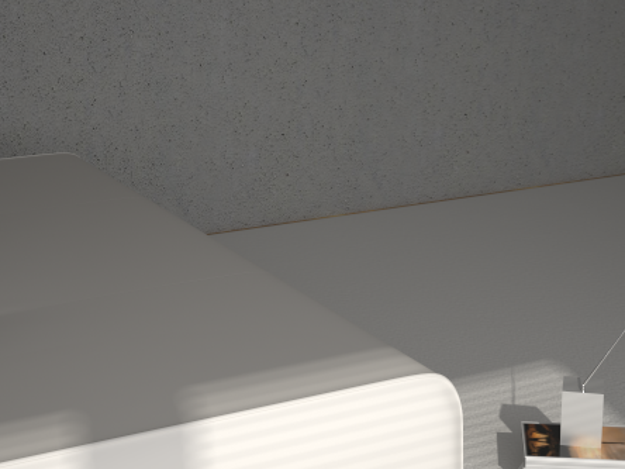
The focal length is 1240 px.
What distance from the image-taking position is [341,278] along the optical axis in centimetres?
434

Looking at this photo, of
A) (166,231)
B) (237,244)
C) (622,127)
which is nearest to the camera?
(166,231)

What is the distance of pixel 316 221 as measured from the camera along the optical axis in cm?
507

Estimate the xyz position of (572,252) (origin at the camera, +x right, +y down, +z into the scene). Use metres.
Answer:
(0.96, 0.07, 4.61)

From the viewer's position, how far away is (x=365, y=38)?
5.04m

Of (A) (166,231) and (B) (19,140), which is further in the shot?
(B) (19,140)

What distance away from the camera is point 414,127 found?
17.2ft

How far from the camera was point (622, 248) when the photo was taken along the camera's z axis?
15.3 ft

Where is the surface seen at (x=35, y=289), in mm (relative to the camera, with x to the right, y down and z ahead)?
(-574, 113, 2577)

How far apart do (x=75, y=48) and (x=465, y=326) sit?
1.76m

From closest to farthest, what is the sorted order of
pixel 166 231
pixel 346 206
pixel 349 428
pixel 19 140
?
1. pixel 349 428
2. pixel 166 231
3. pixel 19 140
4. pixel 346 206

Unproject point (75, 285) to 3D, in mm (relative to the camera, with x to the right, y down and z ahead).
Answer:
(-496, 106, 2599)

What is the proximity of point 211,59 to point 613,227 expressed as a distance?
1.71 meters

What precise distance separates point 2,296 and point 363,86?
2.79 meters

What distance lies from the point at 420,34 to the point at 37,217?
2446 mm

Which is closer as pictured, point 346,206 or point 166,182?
point 166,182

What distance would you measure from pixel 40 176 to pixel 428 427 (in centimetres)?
184

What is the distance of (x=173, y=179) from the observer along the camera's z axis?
4.79 metres

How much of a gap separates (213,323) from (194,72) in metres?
2.51

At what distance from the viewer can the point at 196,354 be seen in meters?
2.21

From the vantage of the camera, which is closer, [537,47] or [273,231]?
[273,231]

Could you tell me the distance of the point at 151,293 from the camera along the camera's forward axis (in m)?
2.54

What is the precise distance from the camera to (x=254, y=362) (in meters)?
2.17
